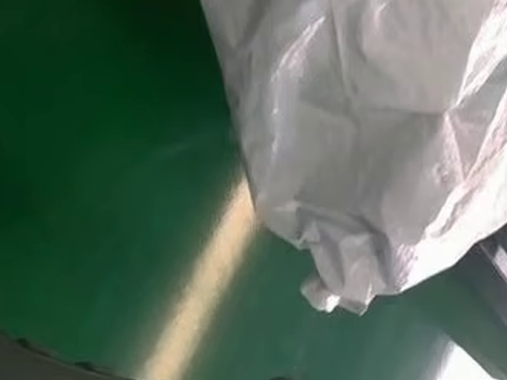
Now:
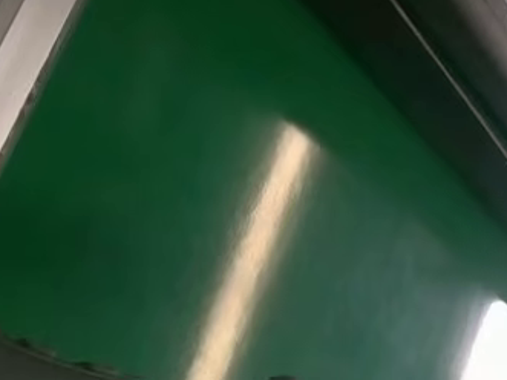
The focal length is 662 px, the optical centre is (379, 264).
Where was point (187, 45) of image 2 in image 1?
[103, 43]
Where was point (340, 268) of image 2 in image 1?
[257, 283]
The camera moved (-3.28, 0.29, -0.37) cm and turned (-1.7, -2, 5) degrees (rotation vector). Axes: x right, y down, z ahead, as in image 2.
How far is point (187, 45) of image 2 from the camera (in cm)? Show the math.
Same point in image 1: (103, 43)
Lens distortion: small
With the camera's turn undone = (103, 43) rotated by (1.7, 2, -5) degrees = (108, 48)
Disparity in x = 108 - 187 = -79 px
Pixels from centre = 108 - 379 = -271 px
Depth = (focal length × move right - pixels from centre × move ahead) / disparity = (662 × (-3.28) - (-271) × (-0.37)) / (-79) = (-2171.36 - 100.27) / (-79) = -2271.63 / (-79) = 28.8 cm
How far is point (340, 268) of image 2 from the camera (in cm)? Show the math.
Same point in image 1: (257, 283)
Lens distortion: small
With the camera's turn undone = (257, 283) rotated by (1.7, 2, -5) degrees = (282, 273)
Disparity in x = 282 - 340 = -58 px
Pixels from centre = 282 - 379 = -97 px
Depth = (focal length × move right - pixels from centre × move ahead) / disparity = (662 × (-3.28) - (-97) × (-0.37)) / (-58) = (-2171.36 - 35.89) / (-58) = -2207.25 / (-58) = 38.1 cm
